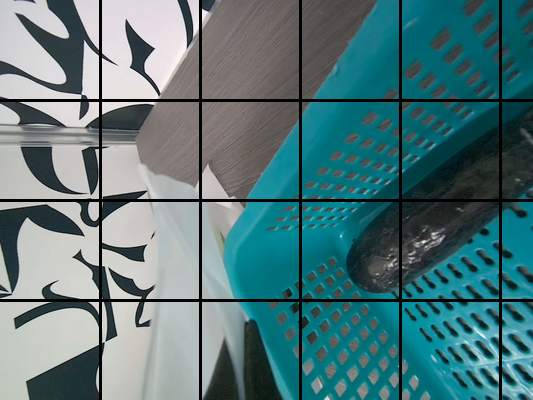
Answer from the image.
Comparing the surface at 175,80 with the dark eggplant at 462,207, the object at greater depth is the surface at 175,80.
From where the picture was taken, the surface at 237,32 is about 27.6 centimeters away.
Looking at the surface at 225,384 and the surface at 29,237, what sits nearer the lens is the surface at 225,384.
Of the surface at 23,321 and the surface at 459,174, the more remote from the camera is the surface at 23,321.
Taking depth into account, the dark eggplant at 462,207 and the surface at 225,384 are 14.0 centimeters apart.
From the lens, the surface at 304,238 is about 18.7 centimeters away.
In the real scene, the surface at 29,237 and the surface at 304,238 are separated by 59.7 centimeters, point to point.
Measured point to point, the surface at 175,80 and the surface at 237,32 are 17.3 centimeters apart.
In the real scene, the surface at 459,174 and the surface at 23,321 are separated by 70.6 centimeters, point to point.
